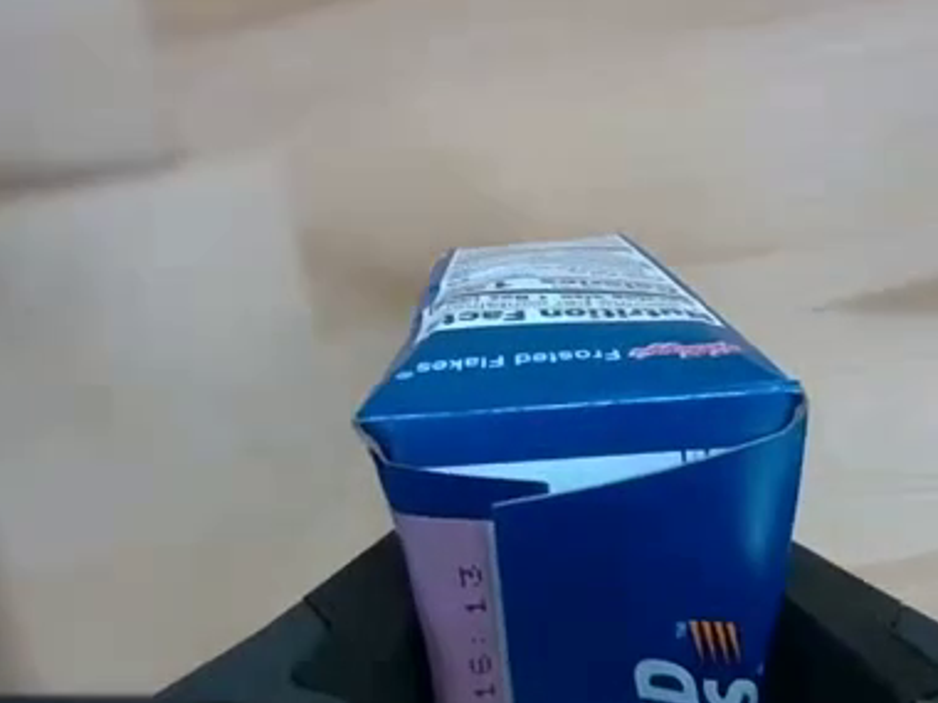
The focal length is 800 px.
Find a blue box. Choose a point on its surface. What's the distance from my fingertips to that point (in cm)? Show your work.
Where the fingertips would meet: at (587, 541), depth: about 11.0 cm
Blue box: at (583, 420), depth: about 6.9 cm
Forward = object depth - fingertip depth = 6.9 - 11.0 = -4.1 cm
Right of the fingertips: about -0.4 cm
Down from the fingertips: about -1.7 cm
Total distance = sqrt(forward^2 + right^2 + down^2) = sqrt((-4.1)^2 + (-0.4)^2 + (-1.7)^2) = 4.5 cm
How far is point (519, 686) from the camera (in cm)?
7.4
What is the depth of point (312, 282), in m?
0.20
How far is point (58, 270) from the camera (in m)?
0.19
